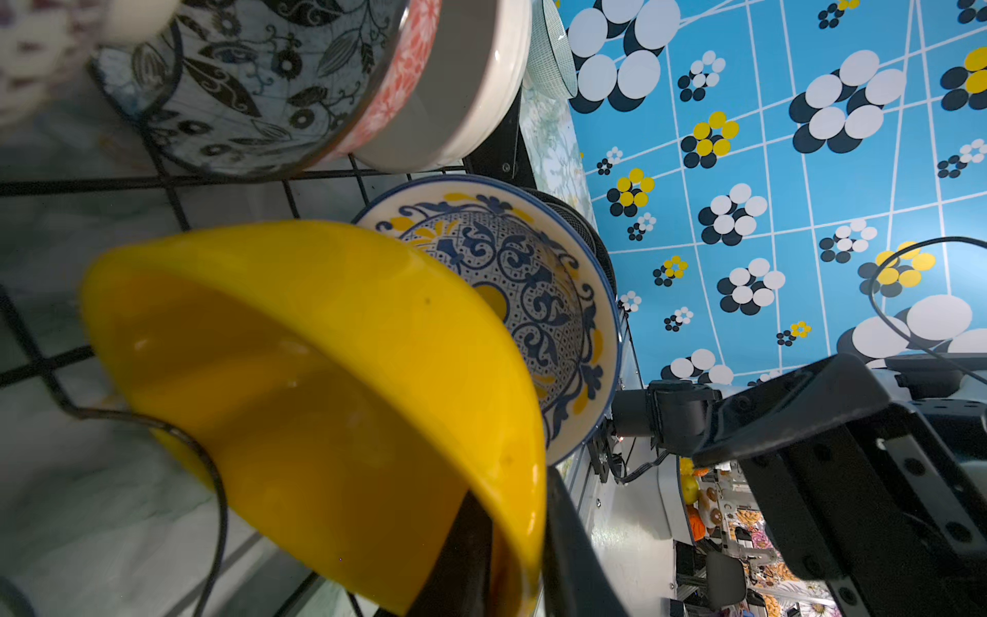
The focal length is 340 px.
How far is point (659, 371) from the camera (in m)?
0.79
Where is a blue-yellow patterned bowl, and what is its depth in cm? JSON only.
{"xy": [527, 278], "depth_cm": 17.3}
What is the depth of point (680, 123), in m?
0.65
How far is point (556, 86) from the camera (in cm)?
42.5
